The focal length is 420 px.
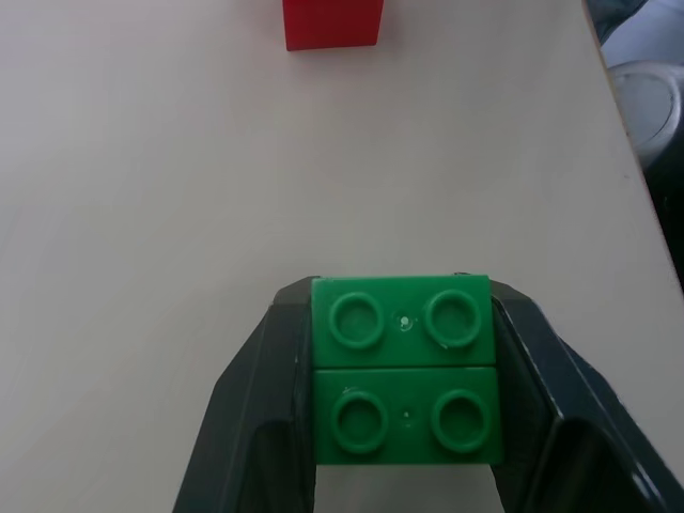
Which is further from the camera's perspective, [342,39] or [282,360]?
[342,39]

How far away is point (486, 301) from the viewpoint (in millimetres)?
74

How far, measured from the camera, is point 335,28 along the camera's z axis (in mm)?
140

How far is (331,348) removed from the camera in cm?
7.4

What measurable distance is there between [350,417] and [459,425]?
1.8 centimetres

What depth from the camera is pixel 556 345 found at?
6.6 centimetres

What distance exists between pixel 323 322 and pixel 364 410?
1.7cm

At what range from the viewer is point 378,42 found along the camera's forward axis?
146 millimetres

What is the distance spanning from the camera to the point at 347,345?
0.237ft

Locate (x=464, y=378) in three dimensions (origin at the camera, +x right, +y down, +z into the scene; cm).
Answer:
(2.1, 2.1, 7.1)

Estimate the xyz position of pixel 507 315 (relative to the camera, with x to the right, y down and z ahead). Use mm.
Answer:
(29, 10, 73)

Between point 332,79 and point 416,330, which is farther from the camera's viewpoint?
point 332,79

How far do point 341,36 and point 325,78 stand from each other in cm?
1.6

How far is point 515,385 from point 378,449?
2.5 centimetres

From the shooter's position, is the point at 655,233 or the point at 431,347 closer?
the point at 431,347

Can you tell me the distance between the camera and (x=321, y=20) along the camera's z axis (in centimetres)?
13.8

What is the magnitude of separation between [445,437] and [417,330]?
1.8 centimetres

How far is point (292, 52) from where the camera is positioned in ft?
0.47

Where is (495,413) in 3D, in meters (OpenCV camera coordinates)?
(0.026, 0.026, 0.070)

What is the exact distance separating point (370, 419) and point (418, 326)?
0.058 ft

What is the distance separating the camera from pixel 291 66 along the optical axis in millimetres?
143
